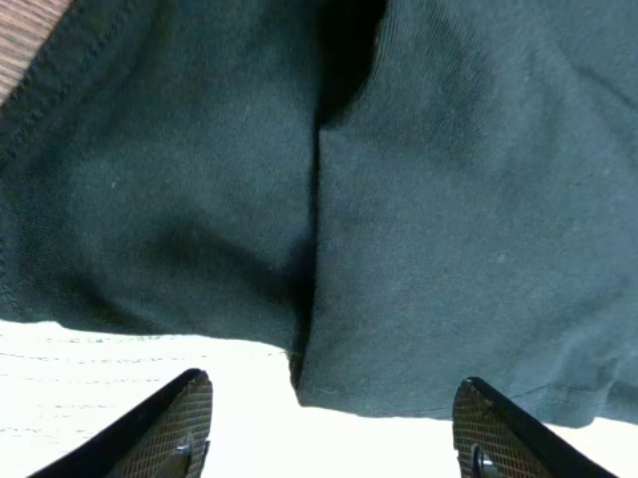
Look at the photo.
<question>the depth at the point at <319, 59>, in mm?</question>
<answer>120</answer>
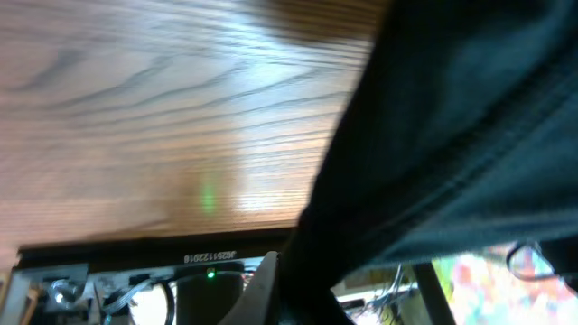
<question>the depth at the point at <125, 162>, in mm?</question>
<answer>164</answer>
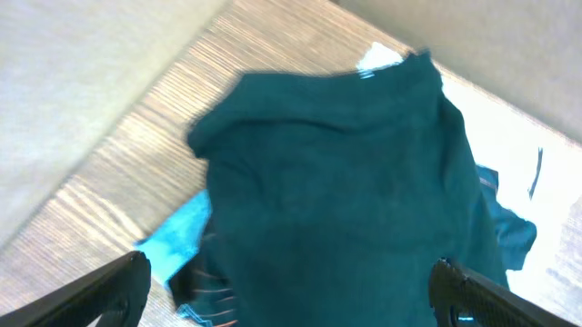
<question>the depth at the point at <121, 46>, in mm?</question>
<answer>297</answer>
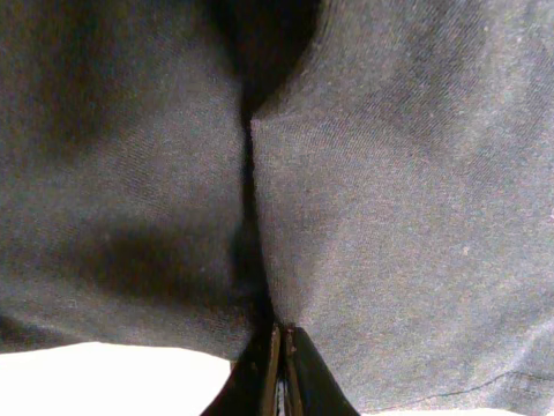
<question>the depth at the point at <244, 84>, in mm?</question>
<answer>83</answer>
